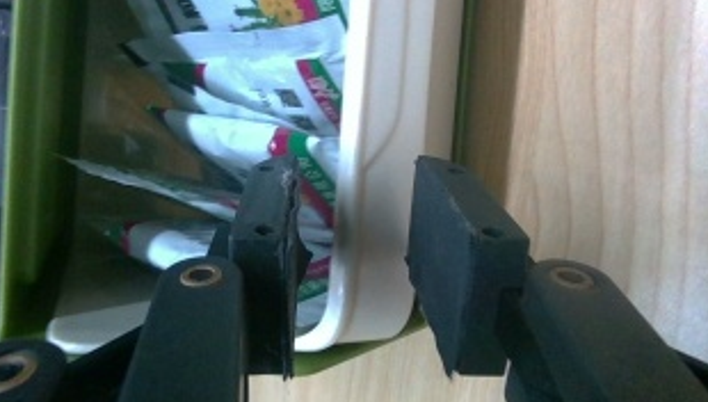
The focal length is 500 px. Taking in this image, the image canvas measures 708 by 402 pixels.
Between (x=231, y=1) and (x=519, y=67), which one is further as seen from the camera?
(x=519, y=67)

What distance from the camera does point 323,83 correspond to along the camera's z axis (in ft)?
0.397

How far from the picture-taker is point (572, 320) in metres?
0.064

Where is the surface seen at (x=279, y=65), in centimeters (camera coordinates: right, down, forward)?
(-1.9, -3.4, 12.3)

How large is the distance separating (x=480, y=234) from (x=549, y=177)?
74 millimetres

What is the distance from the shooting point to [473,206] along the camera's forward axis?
82 millimetres

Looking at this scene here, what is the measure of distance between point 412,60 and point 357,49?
1.4 cm

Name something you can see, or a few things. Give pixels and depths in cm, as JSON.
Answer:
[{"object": "white inner tray", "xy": [384, 81], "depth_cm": 10.7}]

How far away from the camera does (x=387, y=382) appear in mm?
204

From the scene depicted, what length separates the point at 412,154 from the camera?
0.327ft

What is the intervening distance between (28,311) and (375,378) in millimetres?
147

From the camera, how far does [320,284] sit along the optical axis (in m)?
0.112

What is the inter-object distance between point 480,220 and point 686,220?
0.058 meters

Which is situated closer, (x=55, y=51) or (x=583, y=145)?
(x=55, y=51)

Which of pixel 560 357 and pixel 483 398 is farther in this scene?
pixel 483 398

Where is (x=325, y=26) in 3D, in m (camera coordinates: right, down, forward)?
(-0.007, -0.042, 0.118)

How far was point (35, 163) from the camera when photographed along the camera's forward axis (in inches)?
4.38

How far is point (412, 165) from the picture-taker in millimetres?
99
